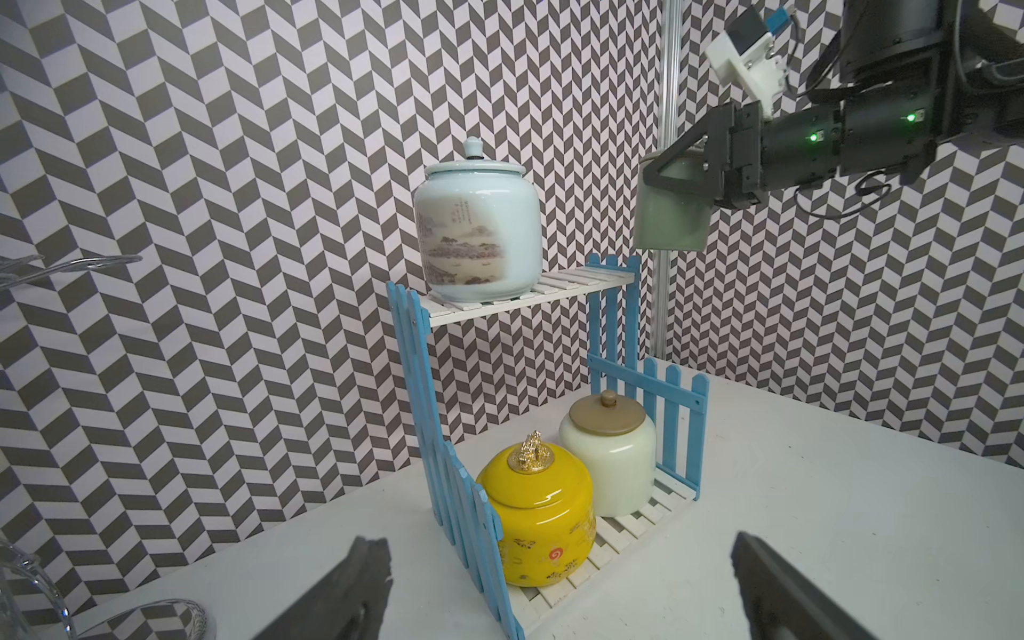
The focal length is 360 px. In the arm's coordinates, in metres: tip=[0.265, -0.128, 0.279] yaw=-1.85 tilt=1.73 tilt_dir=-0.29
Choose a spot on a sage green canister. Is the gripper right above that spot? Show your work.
Sage green canister: at (673, 216)
Going straight down, the gripper lands: below the picture
Error right in the picture: about 0.137 m
Error up in the picture: about 0.303 m
Picture right, in the arm's axes = (cos(yaw), sin(yaw)) = (cos(-1.85), sin(-1.85)) = (-0.276, -0.961)
Picture up, in the arm's axes = (-sin(yaw), cos(yaw)) = (0.961, -0.276)
Move = error right * picture right + error up * picture up = 0.137 * (-0.276, -0.961) + 0.303 * (0.961, -0.276) = (0.253, -0.215) m
New position = tip + move = (0.265, -0.128) + (0.253, -0.215) = (0.518, -0.343) m
Length of the move = sqrt(0.253^2 + (-0.215)^2) = 0.332 m
Lined up (within 0.02 m)? 0.332 >= 0.02, so no
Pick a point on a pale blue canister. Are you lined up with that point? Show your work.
Pale blue canister: at (474, 203)
Going straight down, the gripper lands: below the picture
Error right in the picture: about -0.051 m
Error up in the picture: about 0.255 m
Picture right, in the arm's axes = (cos(yaw), sin(yaw)) = (cos(-1.85), sin(-1.85)) = (-0.276, -0.961)
Picture up, in the arm's axes = (-sin(yaw), cos(yaw)) = (0.961, -0.276)
Move = error right * picture right + error up * picture up = -0.051 * (-0.276, -0.961) + 0.255 * (0.961, -0.276) = (0.259, -0.021) m
New position = tip + move = (0.265, -0.128) + (0.259, -0.021) = (0.524, -0.149) m
Length of the move = sqrt(0.259^2 + (-0.021)^2) = 0.260 m
Lined up (within 0.02 m)? 0.260 >= 0.02, so no
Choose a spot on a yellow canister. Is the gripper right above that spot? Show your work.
Yellow canister: at (535, 481)
Going straight down, the gripper lands: below the picture
Error right in the picture: about -0.021 m
Error up in the picture: about 0.229 m
Picture right, in the arm's axes = (cos(yaw), sin(yaw)) = (cos(-1.85), sin(-1.85)) = (-0.276, -0.961)
Picture up, in the arm's axes = (-sin(yaw), cos(yaw)) = (0.961, -0.276)
Move = error right * picture right + error up * picture up = -0.021 * (-0.276, -0.961) + 0.229 * (0.961, -0.276) = (0.226, -0.043) m
New position = tip + move = (0.265, -0.128) + (0.226, -0.043) = (0.491, -0.171) m
Length of the move = sqrt(0.226^2 + (-0.043)^2) = 0.230 m
Lined up (within 0.02 m)? 0.230 >= 0.02, so no
